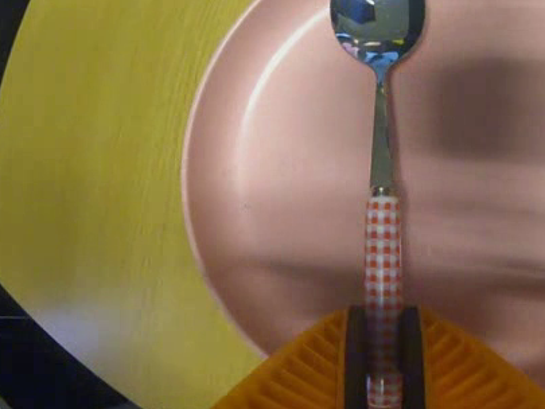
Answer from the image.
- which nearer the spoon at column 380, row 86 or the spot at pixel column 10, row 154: spoon at column 380, row 86
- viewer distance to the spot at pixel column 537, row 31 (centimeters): 13
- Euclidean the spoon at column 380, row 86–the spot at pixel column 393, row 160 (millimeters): 33
